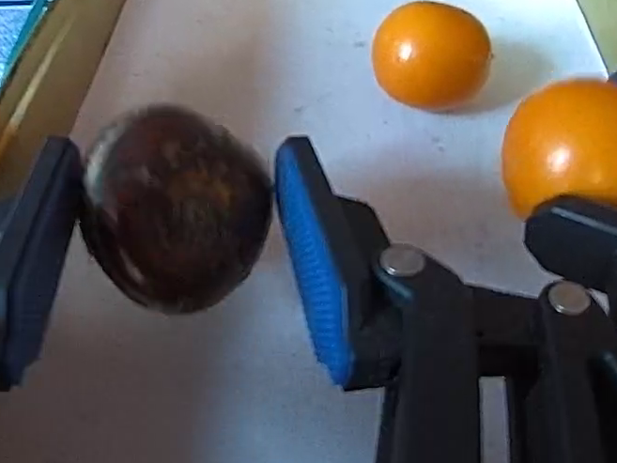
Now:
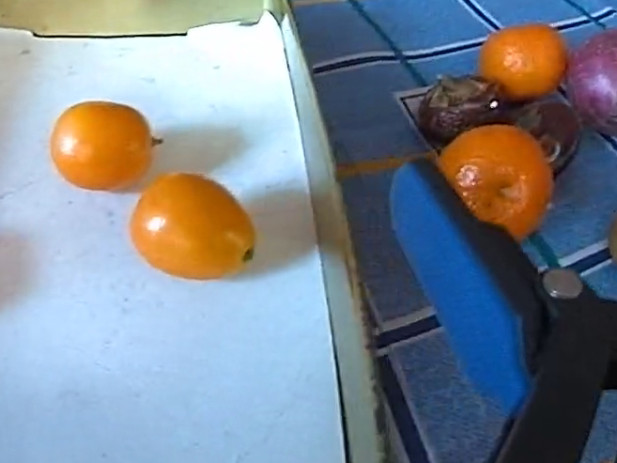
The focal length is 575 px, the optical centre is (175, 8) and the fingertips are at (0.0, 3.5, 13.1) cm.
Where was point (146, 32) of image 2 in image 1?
out of view
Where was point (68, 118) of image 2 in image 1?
[399, 20]
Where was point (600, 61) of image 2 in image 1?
out of view
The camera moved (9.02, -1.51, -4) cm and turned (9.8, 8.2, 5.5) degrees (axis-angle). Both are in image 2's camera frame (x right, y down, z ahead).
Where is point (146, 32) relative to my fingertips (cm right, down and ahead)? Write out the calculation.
In image 1: out of view, so can't triangulate
Depth ≈ 32.8 cm
Right of the camera = (x - centre x) * depth / focal length = (146 - 175) * 32.8 / 575 = -1.7 cm
Down from the camera = (y - centre y) * depth / focal length = (32 - 8) * 32.8 / 575 = 1.4 cm
From the fingertips = (right, down, depth) - fingertips = (-1.7, 1.4, 32.8) - (0.0, 3.5, 13.1) = (-1.7, -2.1, 19.7) cm
Between the fingers? no
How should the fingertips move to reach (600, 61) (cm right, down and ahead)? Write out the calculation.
In image 1: out of view, so can't triangulate
Depth ≈ 20.9 cm
Right of the camera ≈ 19.4 cm
Down from the camera ≈ 2.4 cm
From the fingertips = (right, down, depth) - fingertips = (19.4, 2.4, 20.9) - (0.0, 3.5, 13.1) = (19.4, -1.1, 7.8) cm
Between the fingers? no
